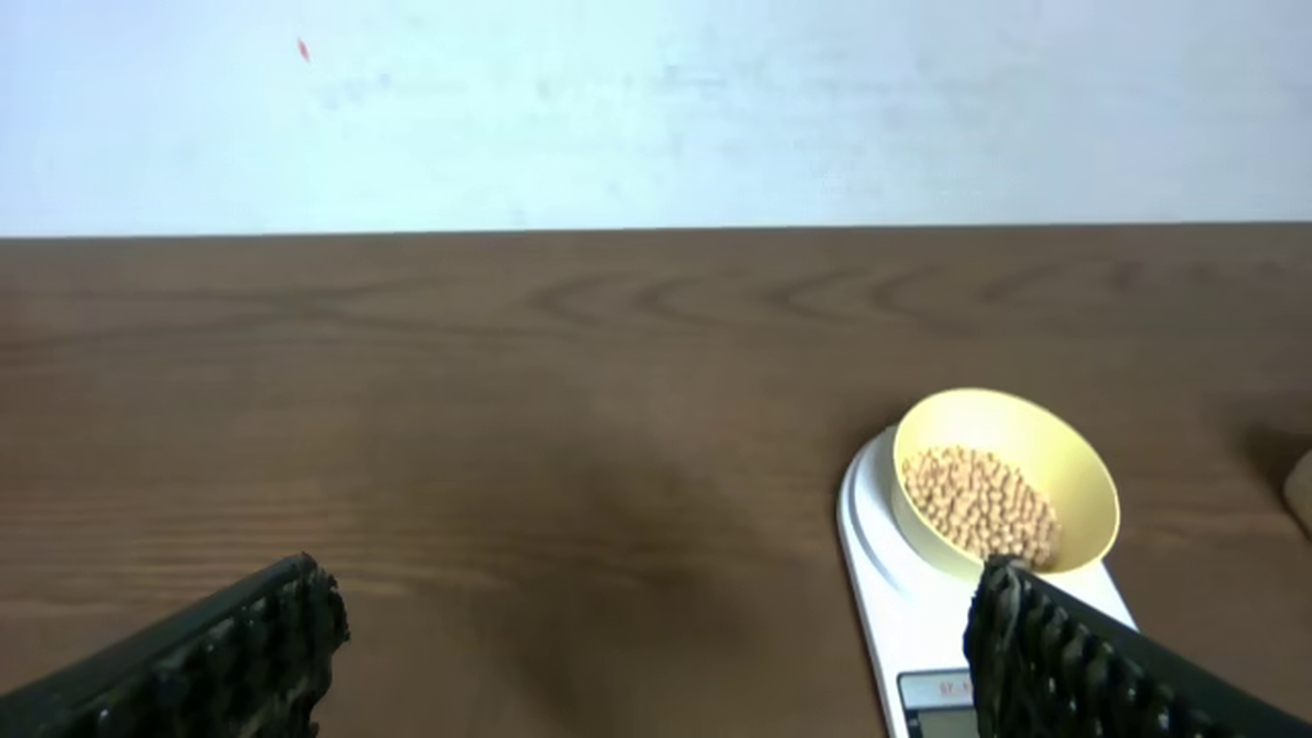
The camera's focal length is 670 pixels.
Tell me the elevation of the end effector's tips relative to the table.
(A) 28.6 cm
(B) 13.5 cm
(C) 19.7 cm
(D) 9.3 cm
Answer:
(A) 28.6 cm
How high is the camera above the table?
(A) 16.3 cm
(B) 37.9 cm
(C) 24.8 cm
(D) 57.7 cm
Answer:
(B) 37.9 cm
